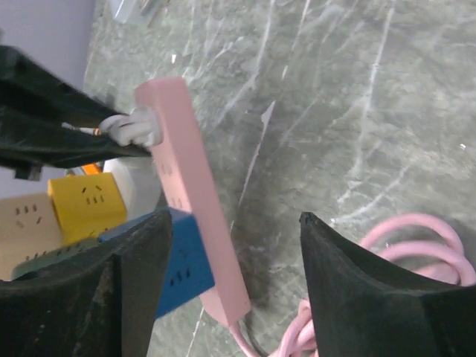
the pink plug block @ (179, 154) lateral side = left
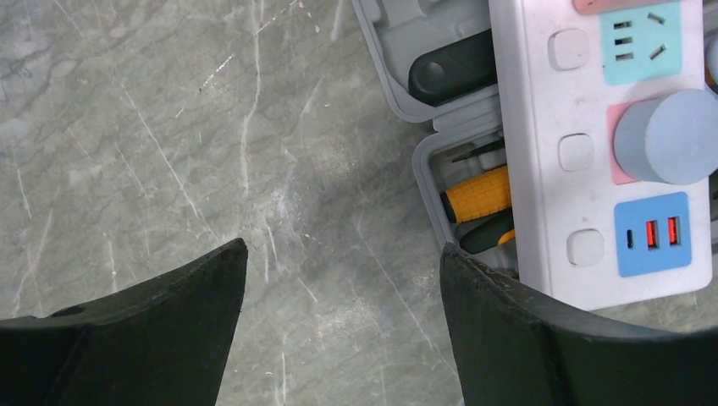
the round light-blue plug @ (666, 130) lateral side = right
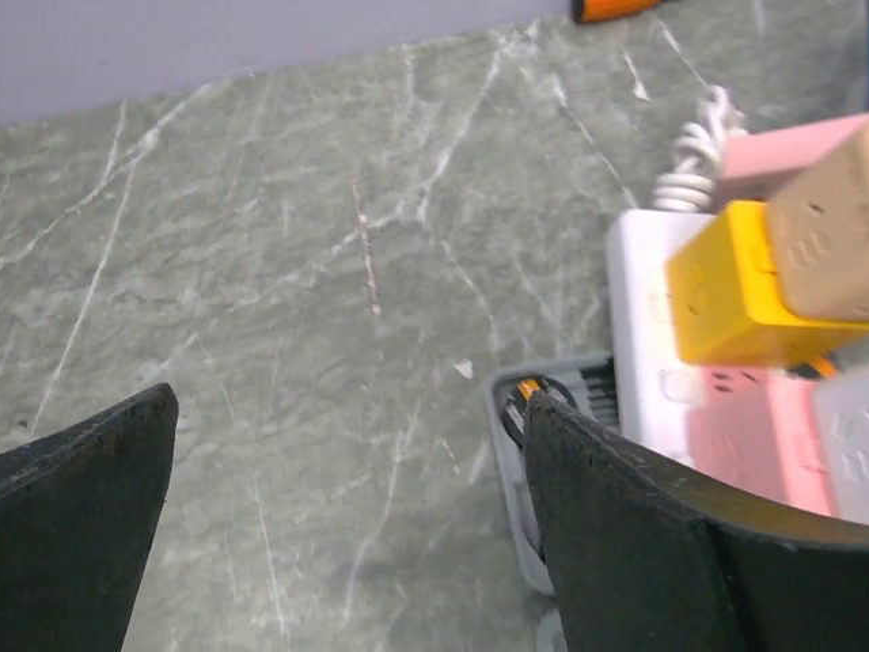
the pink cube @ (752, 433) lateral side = right
